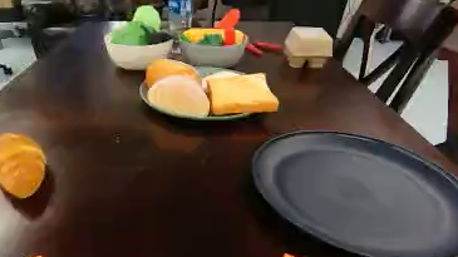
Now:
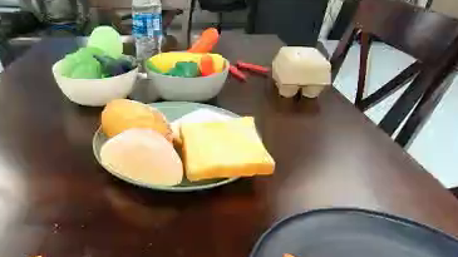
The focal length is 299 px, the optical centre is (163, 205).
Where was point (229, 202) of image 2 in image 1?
[244, 134]
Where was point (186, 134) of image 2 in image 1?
[212, 84]
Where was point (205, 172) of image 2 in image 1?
[225, 107]
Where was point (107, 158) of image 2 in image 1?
[152, 97]
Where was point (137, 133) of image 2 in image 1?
[177, 77]
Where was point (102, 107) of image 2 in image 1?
[143, 69]
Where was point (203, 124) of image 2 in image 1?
[226, 78]
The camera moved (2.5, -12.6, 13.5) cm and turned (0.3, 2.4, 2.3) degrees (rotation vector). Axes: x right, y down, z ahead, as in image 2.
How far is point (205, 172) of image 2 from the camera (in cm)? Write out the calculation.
Match in image 1: (225, 107)
Lens distortion: small
Without the rotation = (225, 107) rotated by (-0.3, -2.4, -2.3) degrees = (208, 107)
Parallax in y = 107 − 172 = -65 px
Pixels from centre = 107 − 205 = -98 px
Depth = (focal length × move down − pixels from centre × move ahead) ÷ parallax = (299 × (-12.6) − (-98) × 13.5) ÷ (-65) = (-3767.4 − (-1323)) ÷ (-65) = -2444.4 ÷ (-65) = 37.6 cm
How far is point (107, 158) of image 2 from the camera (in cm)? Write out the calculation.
Match in image 1: (152, 97)
Lens distortion: small
Without the rotation = (152, 97) rotated by (-0.3, -2.4, -2.3) degrees = (135, 99)
Parallax in y = 99 − 158 = -59 px
Pixels from centre = 99 − 205 = -106 px
Depth = (focal length × move down − pixels from centre × move ahead) ÷ parallax = (299 × (-12.6) − (-106) × 13.5) ÷ (-59) = (-3767.4 − (-1431)) ÷ (-59) = -2336.4 ÷ (-59) = 39.6 cm
